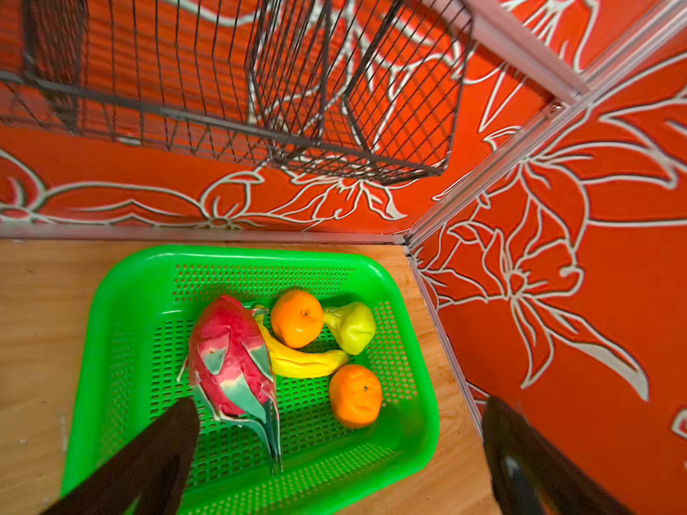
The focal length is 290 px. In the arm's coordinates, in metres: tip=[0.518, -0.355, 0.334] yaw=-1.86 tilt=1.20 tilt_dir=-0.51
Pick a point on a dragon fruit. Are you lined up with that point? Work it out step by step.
Dragon fruit: at (231, 356)
Spot straight below the gripper: (191, 468)
Error right in the picture ≈ 0.002 m
Error up in the picture ≈ 0.085 m
Picture right, in the arm's axes = (cos(yaw), sin(yaw)) = (cos(-1.86), sin(-1.86)) = (-0.285, -0.958)
Picture up, in the arm's axes = (-sin(yaw), cos(yaw)) = (0.958, -0.285)
Move = error right × picture right + error up × picture up = 0.002 × (-0.285, -0.958) + 0.085 × (0.958, -0.285) = (0.081, -0.026) m
New position = tip + move = (0.518, -0.355) + (0.081, -0.026) = (0.599, -0.381) m
Distance to move = √(0.081² + (-0.026)²) = 0.085 m
Lined up (within 0.02 m)? 0.085 ≥ 0.02, so no
